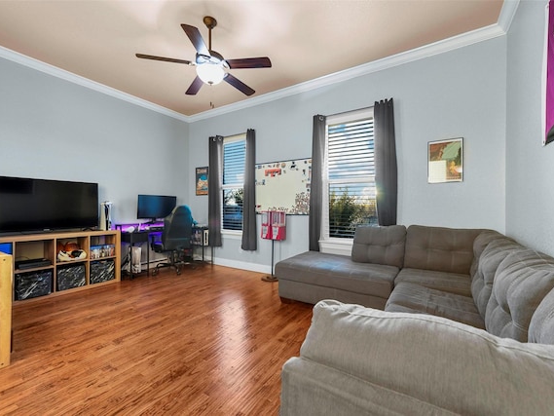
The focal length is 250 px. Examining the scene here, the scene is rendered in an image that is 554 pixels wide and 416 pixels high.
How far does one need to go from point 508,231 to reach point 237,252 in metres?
3.73

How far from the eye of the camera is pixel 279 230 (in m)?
3.81

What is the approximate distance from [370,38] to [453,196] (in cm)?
196

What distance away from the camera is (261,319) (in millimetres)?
2460

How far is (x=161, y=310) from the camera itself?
2.70 meters

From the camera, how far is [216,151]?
467 cm

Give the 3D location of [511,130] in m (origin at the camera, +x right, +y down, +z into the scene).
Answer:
(2.21, -0.73, 2.25)

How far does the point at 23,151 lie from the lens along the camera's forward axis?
3.23 meters

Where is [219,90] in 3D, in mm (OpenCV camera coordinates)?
(-892, -1845, 3937)

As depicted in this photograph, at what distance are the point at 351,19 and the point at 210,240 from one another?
3.84 metres

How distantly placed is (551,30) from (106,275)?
501cm

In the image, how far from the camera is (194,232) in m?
4.71

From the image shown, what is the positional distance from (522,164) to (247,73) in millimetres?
3182

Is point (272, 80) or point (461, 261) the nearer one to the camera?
point (461, 261)

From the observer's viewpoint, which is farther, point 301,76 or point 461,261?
point 301,76

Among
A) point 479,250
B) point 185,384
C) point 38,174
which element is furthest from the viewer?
point 38,174

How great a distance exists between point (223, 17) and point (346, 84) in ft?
5.77

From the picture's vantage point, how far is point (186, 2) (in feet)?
7.45

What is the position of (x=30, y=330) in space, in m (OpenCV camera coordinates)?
(-2.15, 1.08, 2.26)

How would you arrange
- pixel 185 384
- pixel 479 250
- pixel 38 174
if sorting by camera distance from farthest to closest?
pixel 38 174
pixel 479 250
pixel 185 384

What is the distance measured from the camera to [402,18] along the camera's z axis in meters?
2.36

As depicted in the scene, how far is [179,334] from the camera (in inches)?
86.1

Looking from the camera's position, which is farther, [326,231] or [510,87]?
[326,231]
